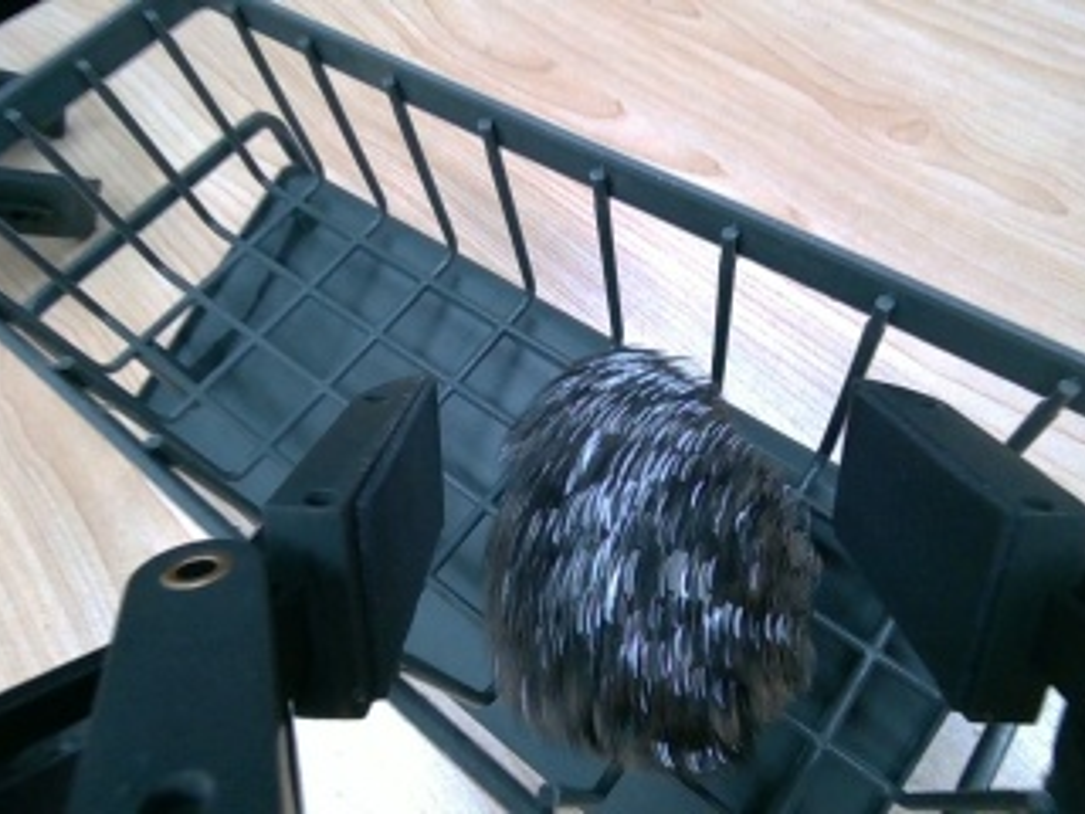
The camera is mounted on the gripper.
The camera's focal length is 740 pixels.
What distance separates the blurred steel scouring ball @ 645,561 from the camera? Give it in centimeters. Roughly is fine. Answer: Around 10 cm
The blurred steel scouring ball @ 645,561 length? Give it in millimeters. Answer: Around 64 mm
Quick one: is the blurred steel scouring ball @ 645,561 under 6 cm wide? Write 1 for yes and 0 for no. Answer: 1
